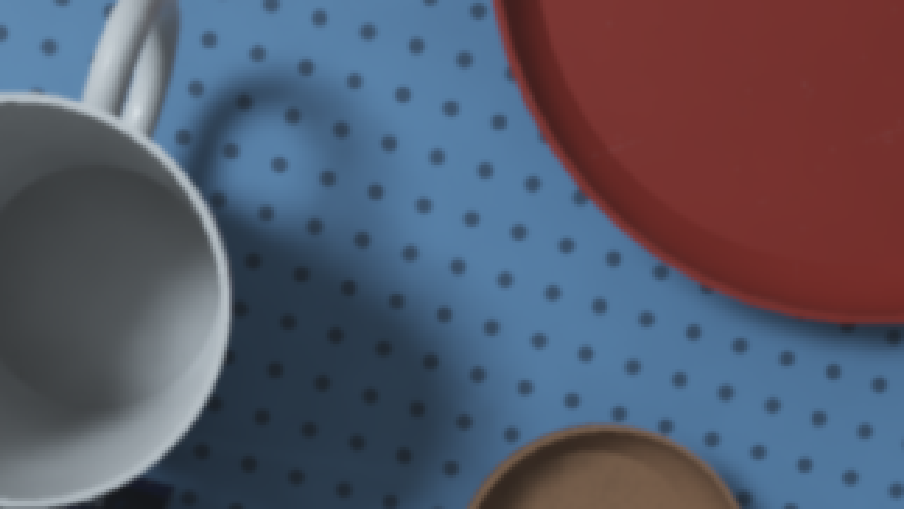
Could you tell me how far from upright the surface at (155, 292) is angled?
90 degrees
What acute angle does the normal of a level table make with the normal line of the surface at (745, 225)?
0 degrees
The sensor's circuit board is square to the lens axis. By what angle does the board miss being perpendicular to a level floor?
85 degrees
